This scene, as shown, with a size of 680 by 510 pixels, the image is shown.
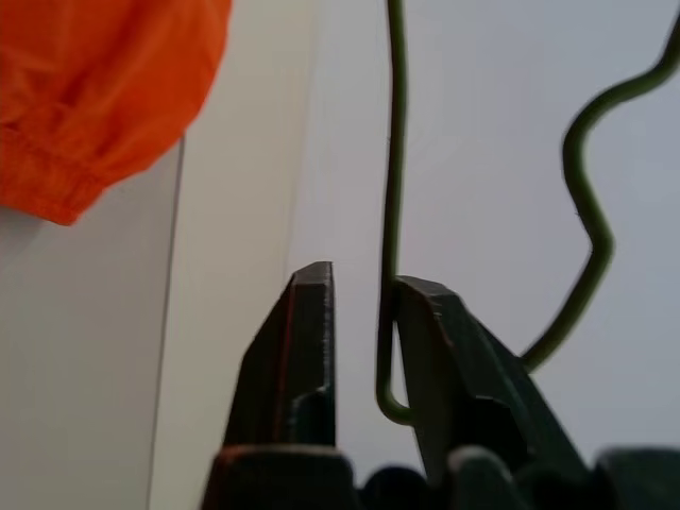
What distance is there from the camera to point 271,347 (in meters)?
0.066

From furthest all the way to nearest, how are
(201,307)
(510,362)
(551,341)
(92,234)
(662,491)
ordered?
1. (201,307)
2. (92,234)
3. (551,341)
4. (510,362)
5. (662,491)

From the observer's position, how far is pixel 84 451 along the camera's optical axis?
0.295 metres

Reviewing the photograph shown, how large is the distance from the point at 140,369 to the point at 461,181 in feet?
1.574

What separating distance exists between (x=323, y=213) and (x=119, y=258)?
0.389 metres

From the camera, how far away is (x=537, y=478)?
5.2 cm

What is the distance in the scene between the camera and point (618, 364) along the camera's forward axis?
576 mm

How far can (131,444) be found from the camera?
34.9cm

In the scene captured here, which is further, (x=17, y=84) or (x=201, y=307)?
(x=201, y=307)

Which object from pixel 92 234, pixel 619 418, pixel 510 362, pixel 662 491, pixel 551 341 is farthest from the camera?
pixel 619 418

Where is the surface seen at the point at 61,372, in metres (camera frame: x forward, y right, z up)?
(0.262, -0.172, -0.074)

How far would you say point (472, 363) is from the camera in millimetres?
65

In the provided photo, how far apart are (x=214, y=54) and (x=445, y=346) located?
0.738 feet

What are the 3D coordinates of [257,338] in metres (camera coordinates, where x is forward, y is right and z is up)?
(0.070, -0.013, -0.014)

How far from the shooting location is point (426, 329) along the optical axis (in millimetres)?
75

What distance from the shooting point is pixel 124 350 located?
32.1cm

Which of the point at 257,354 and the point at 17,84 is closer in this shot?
the point at 257,354

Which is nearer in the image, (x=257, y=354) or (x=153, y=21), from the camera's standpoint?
(x=257, y=354)

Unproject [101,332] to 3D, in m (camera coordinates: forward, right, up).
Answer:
(0.293, -0.164, -0.054)

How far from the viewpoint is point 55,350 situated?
25.5cm

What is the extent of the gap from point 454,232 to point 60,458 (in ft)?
1.713

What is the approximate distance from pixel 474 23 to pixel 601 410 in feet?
1.901

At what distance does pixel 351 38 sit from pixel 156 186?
43.5 centimetres
